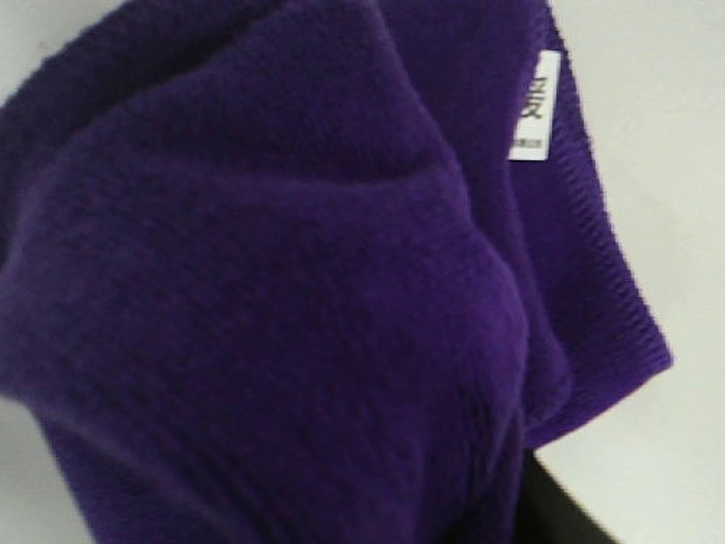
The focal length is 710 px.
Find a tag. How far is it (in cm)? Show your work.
Location: (538, 104)
Edge pixels: (528, 160), (555, 49)
Size in the image = sqrt((555 - 528)^2 + (160 - 49)^2) = 114 px
Real size ≈ 2.9 cm
Depth = focal length * real size / size in the image = 710 * 2.9 / 114 = 18.1 cm
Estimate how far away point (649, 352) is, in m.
0.19
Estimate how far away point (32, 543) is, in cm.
17.4
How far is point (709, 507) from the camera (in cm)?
21.4
